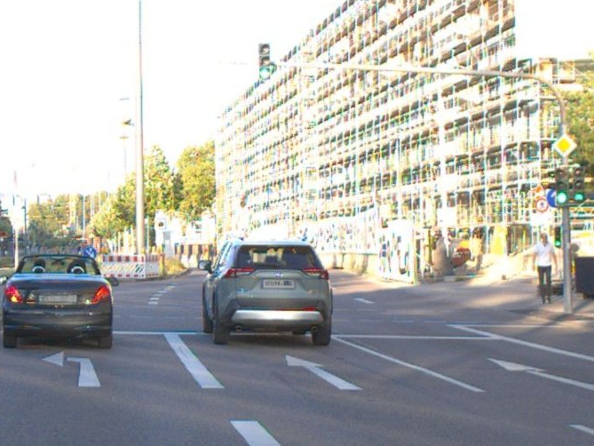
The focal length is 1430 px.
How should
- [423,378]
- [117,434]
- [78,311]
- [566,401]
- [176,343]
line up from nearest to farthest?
[117,434]
[566,401]
[423,378]
[78,311]
[176,343]

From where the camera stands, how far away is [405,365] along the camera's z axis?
19751mm

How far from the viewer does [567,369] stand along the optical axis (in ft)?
64.6

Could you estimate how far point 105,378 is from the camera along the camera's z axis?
55.4ft

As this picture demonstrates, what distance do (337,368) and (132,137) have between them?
4364 cm

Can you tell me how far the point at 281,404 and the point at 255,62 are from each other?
20156 millimetres

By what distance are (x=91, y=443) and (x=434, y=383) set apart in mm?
6698

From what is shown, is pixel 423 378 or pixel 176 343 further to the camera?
pixel 176 343

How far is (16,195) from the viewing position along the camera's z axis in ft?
201

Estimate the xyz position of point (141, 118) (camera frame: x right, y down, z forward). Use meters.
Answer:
(-6.66, -4.28, 61.45)

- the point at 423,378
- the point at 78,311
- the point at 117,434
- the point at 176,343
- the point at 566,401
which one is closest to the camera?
the point at 117,434

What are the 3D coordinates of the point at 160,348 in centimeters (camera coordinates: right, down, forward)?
(-208, 182, 2177)

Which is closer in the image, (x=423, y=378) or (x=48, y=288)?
(x=423, y=378)

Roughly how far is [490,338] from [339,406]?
11.7 metres

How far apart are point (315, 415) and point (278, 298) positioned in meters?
8.32

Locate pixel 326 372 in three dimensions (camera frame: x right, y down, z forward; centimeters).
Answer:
(35, 178, 1807)

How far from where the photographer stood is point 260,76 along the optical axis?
110 feet

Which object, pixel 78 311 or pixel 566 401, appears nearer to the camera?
pixel 566 401

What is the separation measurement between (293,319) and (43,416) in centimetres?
910

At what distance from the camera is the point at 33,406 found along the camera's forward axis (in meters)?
13.8

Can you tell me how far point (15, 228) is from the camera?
201 ft

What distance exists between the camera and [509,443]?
11896mm

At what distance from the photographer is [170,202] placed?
66.0 metres
